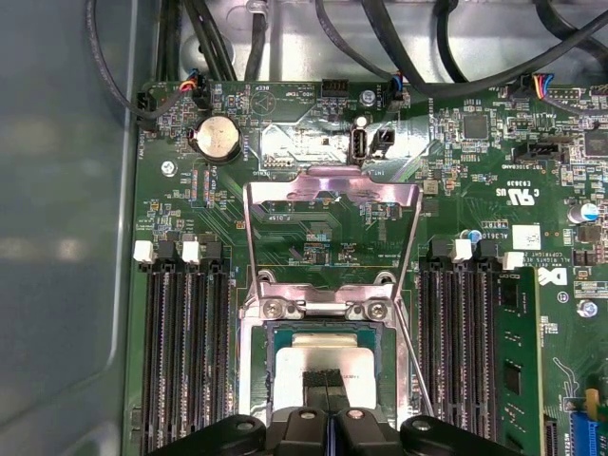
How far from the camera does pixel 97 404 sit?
152 mm

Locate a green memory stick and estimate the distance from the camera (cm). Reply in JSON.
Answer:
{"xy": [508, 352], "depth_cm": 15.6}

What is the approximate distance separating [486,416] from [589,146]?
0.443ft

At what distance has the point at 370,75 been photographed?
0.194 meters

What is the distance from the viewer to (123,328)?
169 mm

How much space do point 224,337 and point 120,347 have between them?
0.047 m

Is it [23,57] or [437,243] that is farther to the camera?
[437,243]

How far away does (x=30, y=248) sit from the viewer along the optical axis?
0.115 metres

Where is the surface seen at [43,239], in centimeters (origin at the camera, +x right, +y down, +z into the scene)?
(-8.4, 0.3, 12.1)

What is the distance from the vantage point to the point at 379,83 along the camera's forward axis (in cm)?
18.3

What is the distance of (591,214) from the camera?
0.547ft

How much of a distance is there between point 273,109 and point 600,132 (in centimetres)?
15.8

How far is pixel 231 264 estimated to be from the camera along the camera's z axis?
0.175 m

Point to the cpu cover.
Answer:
[332,183]

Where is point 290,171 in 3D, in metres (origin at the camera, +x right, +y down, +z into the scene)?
(-0.006, -0.029, 0.179)

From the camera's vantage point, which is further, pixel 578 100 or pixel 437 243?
pixel 578 100

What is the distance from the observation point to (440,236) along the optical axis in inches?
6.90

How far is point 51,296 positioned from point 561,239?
212mm
